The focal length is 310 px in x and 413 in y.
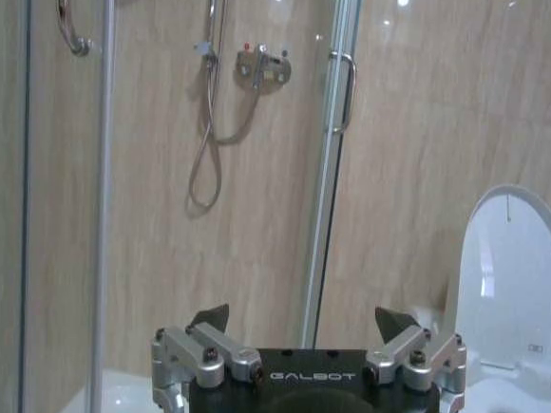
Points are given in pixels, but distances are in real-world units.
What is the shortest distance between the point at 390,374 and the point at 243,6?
48.50 inches

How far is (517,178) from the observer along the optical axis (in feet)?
3.925

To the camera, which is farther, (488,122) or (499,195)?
(488,122)

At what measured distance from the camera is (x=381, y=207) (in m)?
1.223

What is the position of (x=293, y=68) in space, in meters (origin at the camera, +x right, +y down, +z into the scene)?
(0.071, -0.399, 1.196)

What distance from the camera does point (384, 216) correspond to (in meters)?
1.225

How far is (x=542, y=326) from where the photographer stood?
950 mm

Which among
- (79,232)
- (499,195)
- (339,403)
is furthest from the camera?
(79,232)

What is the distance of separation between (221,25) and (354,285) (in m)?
0.924

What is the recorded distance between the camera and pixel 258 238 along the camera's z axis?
1.240m

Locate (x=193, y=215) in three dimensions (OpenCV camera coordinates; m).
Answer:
(-0.322, 0.027, 1.242)

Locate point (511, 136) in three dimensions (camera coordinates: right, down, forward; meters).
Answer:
(0.938, -0.210, 1.188)

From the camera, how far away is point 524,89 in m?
1.172

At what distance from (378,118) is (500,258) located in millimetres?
555

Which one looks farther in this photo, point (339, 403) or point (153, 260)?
point (153, 260)

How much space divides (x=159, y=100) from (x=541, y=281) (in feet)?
4.647

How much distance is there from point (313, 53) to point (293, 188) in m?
0.397

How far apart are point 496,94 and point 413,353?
1.367 meters

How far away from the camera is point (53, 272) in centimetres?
101.3

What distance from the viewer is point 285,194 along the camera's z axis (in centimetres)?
122.5

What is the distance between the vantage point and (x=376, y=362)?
0.441 ft

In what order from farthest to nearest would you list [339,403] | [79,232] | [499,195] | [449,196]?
1. [449,196]
2. [79,232]
3. [499,195]
4. [339,403]
